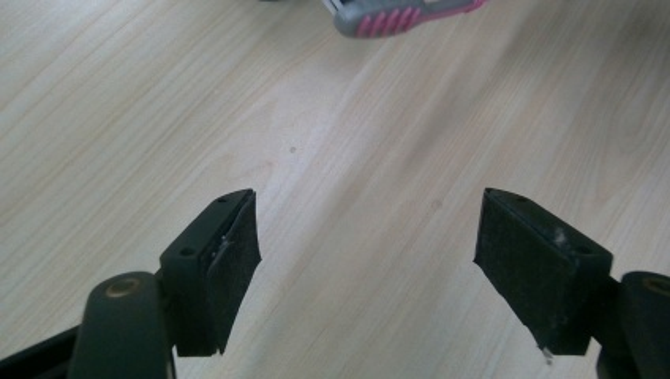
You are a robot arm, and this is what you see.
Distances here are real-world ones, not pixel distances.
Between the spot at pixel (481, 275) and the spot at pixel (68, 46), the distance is 262 mm.
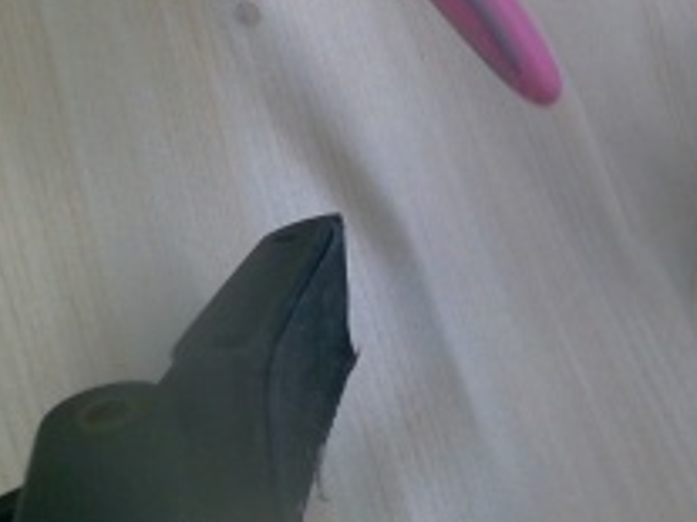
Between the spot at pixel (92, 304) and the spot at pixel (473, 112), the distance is 97 mm.
